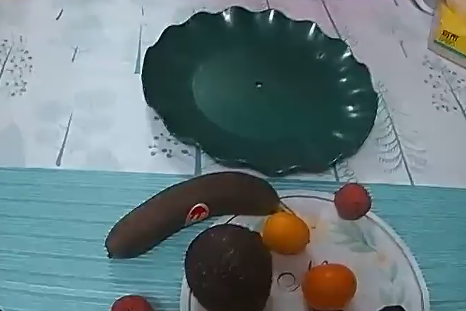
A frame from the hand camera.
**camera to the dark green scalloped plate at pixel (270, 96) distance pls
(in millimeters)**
432

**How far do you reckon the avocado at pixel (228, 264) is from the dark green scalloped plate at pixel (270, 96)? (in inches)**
8.7

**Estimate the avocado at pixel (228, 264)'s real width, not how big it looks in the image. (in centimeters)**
6.4

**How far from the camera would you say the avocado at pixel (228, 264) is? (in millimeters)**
274

